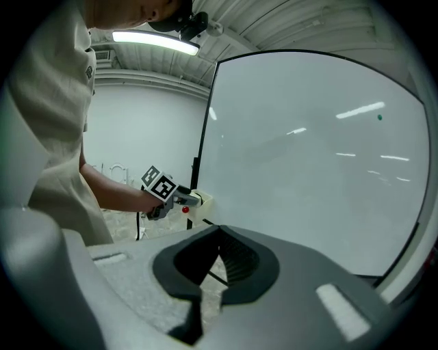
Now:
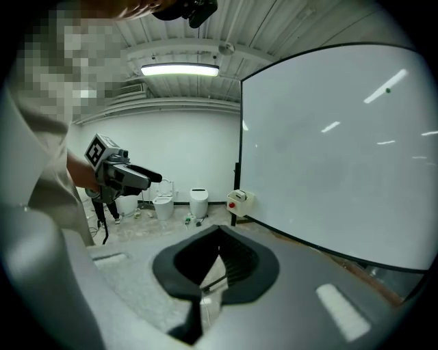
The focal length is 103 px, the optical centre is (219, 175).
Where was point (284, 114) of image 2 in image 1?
[260, 110]
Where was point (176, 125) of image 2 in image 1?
[138, 103]
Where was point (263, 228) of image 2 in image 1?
hidden
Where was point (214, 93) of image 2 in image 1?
[188, 74]
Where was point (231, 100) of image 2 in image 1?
[204, 85]
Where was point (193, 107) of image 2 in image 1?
[161, 85]
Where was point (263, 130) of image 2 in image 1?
[231, 123]
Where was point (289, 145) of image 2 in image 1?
[259, 148]
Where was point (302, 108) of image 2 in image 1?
[283, 107]
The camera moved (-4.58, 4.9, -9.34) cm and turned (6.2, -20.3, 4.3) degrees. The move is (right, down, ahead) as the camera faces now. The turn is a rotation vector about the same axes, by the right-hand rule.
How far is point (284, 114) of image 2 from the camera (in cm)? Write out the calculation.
In image 1: (260, 110)
Lens distortion: too large to triangulate
Depth by eye ~ 38.6 cm
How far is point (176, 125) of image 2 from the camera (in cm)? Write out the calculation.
In image 1: (138, 103)
Lens distortion: too large to triangulate
Depth by eye ~ 234.7 cm
